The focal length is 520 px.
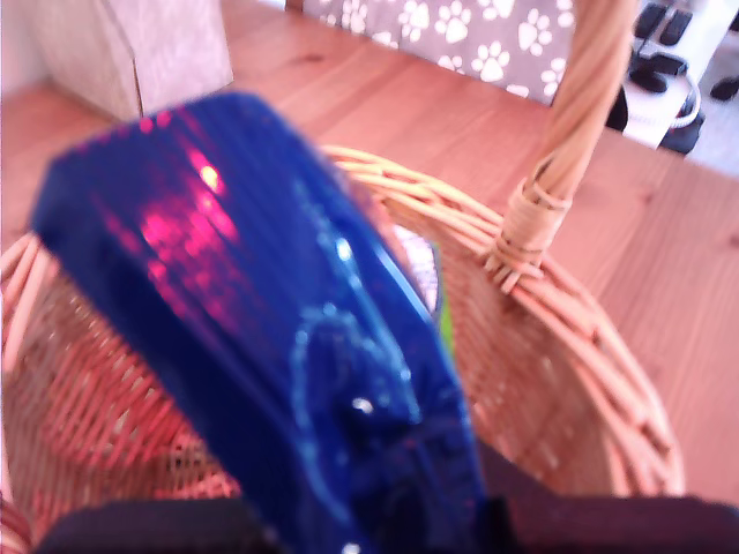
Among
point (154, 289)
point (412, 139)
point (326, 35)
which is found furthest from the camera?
point (326, 35)

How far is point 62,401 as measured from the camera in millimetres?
178

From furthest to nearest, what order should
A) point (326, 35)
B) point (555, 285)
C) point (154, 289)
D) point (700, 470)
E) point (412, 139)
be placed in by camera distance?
point (326, 35) → point (412, 139) → point (700, 470) → point (555, 285) → point (154, 289)

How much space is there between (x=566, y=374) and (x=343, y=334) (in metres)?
0.112

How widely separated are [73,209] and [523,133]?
0.407 m

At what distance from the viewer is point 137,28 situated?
0.347 metres

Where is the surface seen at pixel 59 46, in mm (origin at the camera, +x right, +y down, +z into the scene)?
(-233, -174, 384)

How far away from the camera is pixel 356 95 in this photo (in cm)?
44.2

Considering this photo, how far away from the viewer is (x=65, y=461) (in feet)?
0.578

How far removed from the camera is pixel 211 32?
15.65 inches

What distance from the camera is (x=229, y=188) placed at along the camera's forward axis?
0.061 m

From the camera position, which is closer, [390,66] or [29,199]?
[29,199]

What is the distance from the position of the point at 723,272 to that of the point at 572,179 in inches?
9.91

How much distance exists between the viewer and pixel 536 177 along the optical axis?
0.480 ft

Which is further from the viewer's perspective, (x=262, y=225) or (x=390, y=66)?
(x=390, y=66)

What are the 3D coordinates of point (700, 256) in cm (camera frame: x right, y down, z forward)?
(20.8, -1.7, 33.9)

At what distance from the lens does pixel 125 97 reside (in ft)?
1.226

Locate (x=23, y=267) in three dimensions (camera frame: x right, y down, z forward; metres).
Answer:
(-0.108, -0.005, 0.160)

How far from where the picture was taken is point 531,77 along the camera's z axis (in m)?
0.439

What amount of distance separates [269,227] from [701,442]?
0.903 ft

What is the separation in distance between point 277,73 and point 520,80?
0.209 metres

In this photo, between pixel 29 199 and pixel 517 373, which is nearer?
pixel 517 373
